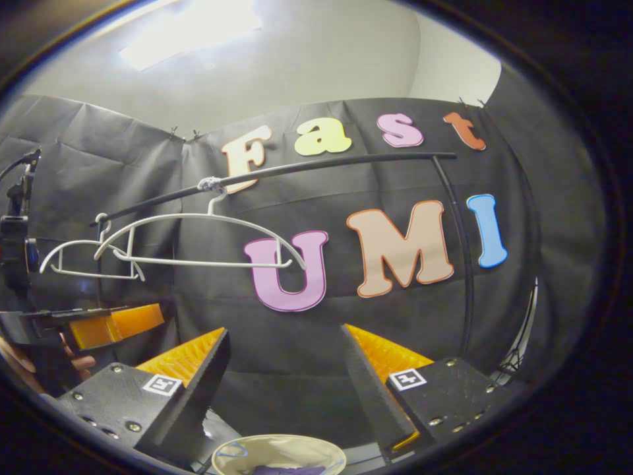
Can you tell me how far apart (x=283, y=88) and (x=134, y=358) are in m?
1.796

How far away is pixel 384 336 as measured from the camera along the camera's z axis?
0.588 m

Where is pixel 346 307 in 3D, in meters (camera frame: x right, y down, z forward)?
(0.100, 0.245, 0.626)

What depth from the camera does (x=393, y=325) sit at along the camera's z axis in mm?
593

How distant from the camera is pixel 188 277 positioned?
0.685 m

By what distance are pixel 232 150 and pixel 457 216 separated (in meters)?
0.921

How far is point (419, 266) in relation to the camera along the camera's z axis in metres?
0.620

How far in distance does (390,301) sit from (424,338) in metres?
0.203

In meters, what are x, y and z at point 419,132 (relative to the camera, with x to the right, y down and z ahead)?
(0.481, -0.520, 0.748)

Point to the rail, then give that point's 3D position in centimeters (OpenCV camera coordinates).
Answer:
[319,165], at (0.9, -15.1, 37.0)

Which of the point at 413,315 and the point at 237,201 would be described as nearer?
the point at 413,315

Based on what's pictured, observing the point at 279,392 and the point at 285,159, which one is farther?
the point at 285,159

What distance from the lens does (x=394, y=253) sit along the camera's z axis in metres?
0.629

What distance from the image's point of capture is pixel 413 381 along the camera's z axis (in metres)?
0.065

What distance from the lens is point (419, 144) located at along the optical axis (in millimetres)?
730

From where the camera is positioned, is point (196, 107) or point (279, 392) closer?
point (279, 392)

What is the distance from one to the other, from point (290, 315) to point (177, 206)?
0.662 meters

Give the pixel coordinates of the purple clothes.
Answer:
(279, 474)

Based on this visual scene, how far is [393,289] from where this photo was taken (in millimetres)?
620
